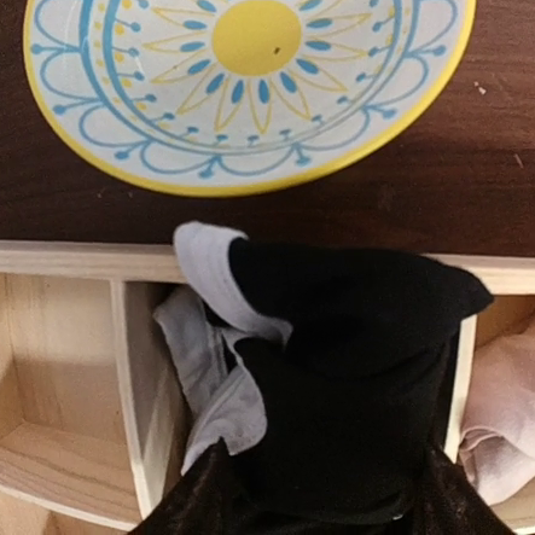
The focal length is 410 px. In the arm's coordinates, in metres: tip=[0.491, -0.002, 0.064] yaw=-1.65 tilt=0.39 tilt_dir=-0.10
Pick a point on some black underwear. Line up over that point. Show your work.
Black underwear: at (342, 342)
Spot straight below the gripper: (320, 464)
Error right in the picture ≈ 0.004 m
Error up in the picture ≈ 0.038 m
Picture right, in the arm's axes = (cos(yaw), sin(yaw)) = (cos(-1.65), sin(-1.65)) = (-0.079, -0.997)
Picture up, in the arm's axes = (-sin(yaw), cos(yaw)) = (0.997, -0.079)
Move = error right · picture right + error up · picture up = 0.004 · (-0.079, -0.997) + 0.038 · (0.997, -0.079) = (0.038, -0.007) m
Target = tip + move = (0.491, -0.002) + (0.038, -0.007) = (0.529, -0.009) m
Length of the move = √(0.038² + (-0.007)²) = 0.039 m
Already lined up (within 0.02 m)? 0.039 ≥ 0.02, so no
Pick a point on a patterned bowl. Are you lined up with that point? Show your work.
Patterned bowl: at (245, 64)
Spot straight below the gripper: (320, 464)
Error right in the picture ≈ -0.025 m
Error up in the picture ≈ 0.116 m
Picture right, in the arm's axes = (cos(yaw), sin(yaw)) = (cos(-1.65), sin(-1.65)) = (-0.079, -0.997)
Picture up, in the arm's axes = (-sin(yaw), cos(yaw)) = (0.997, -0.079)
Move = error right · picture right + error up · picture up = -0.025 · (-0.079, -0.997) + 0.116 · (0.997, -0.079) = (0.118, 0.016) m
Target = tip + move = (0.491, -0.002) + (0.118, 0.016) = (0.609, 0.014) m
Length of the move = √(0.118² + 0.016²) = 0.119 m
Lined up (within 0.02 m)? 0.119 ≥ 0.02, so no
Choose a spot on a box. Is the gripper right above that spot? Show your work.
Box: at (28, 318)
Spot straight below the gripper: (320, 464)
Error right in the picture ≈ -0.123 m
Error up in the picture ≈ 0.025 m
Picture right, in the arm's axes = (cos(yaw), sin(yaw)) = (cos(-1.65), sin(-1.65)) = (-0.079, -0.997)
Picture up, in the arm's axes = (-sin(yaw), cos(yaw)) = (0.997, -0.079)
Move = error right · picture right + error up · picture up = -0.123 · (-0.079, -0.997) + 0.025 · (0.997, -0.079) = (0.035, 0.121) m
Target = tip + move = (0.491, -0.002) + (0.035, 0.121) = (0.526, 0.119) m
Length of the move = √(0.035² + 0.121²) = 0.126 m
Lined up (within 0.02 m)? 0.126 ≥ 0.02, so no
